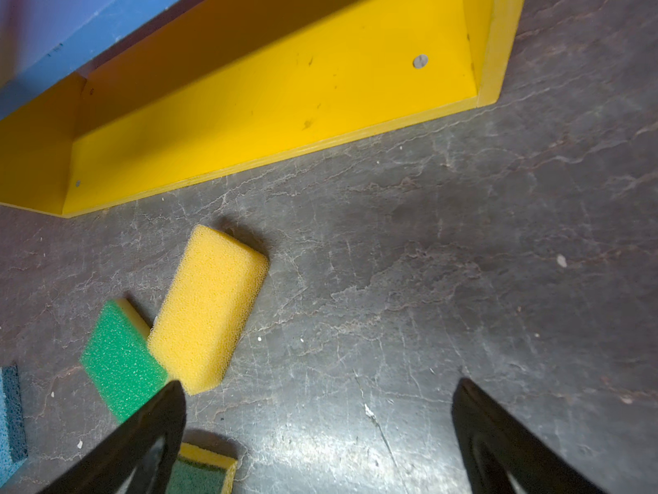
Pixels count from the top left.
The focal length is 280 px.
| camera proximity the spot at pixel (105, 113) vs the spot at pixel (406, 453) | the spot at pixel (406, 453) |
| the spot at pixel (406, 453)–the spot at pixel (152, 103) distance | 0.393 metres |
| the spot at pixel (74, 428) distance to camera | 0.292 metres |
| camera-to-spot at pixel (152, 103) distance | 0.306 metres |
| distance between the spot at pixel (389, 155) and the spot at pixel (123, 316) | 0.283 metres |
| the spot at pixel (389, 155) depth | 0.204 metres |
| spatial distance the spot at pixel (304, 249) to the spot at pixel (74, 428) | 0.327 metres |
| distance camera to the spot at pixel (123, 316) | 0.263 metres |
